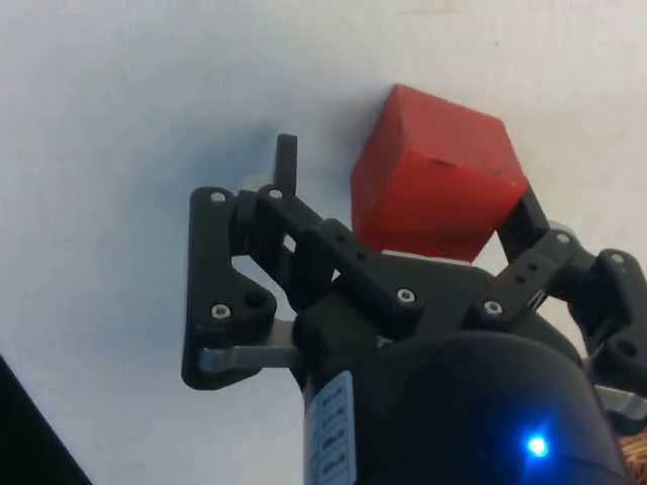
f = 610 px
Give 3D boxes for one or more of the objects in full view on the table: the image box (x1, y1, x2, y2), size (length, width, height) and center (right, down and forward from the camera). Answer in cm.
red cube: [351, 85, 528, 262]; [4.9, 4.3, 5.4]; [4.1, -2.8, 24.3] cm

